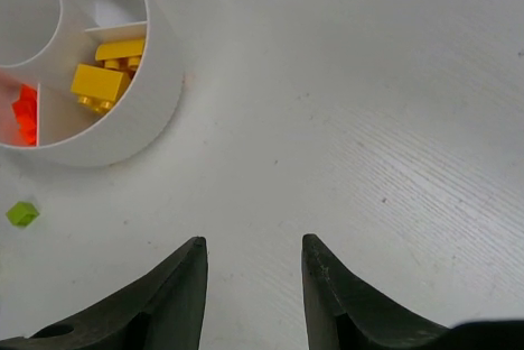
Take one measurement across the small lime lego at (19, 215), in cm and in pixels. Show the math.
Actual size ≈ 2.0 cm
Endpoints: (12, 223), (31, 204)
Size in the image = √((31 − 12)² + (223 − 204)²) = 27 px
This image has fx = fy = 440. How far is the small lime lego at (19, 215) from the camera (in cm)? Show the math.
Depth = focal length × actual size ÷ size in the image = 440 × 2.0 ÷ 27 = 32.6 cm
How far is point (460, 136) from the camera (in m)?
0.324
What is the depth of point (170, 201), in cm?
34.6
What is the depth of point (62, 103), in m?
0.286
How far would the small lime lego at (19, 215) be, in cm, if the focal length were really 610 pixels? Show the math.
Depth = focal length × actual size ÷ size in the image = 610 × 2.0 ÷ 27 = 45.2 cm
